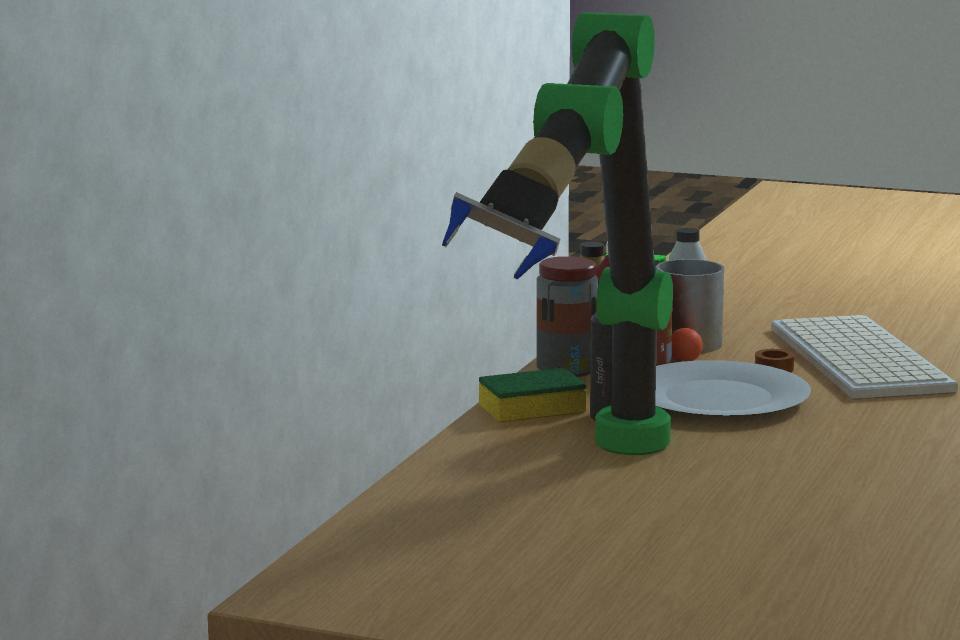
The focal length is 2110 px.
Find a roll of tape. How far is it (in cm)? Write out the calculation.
Pixel: (776, 359)
Opposite edges: (755, 352), (793, 362)
Size in pixels = √((793 - 755)² + (362 - 352)²) = 39 px
Real size ≈ 4.8 cm
Distance = focal length · real size / size in pixels = 2110 · 4.8 / 39 = 259.7 cm
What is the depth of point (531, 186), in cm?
184.9
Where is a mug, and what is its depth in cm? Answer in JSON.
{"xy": [697, 298], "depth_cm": 261.5}
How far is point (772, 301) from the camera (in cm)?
287.3
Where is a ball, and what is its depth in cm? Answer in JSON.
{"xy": [686, 345], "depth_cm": 257.3}
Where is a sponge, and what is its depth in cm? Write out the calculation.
Pixel: (532, 394)
Opposite edges: (479, 400), (585, 389)
Size in pixels = √((585 - 479)² + (400 - 389)²) = 107 px
Real size ≈ 12.2 cm
Distance = focal length · real size / size in pixels = 2110 · 12.2 / 107 = 240.6 cm
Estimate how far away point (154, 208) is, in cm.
242.2
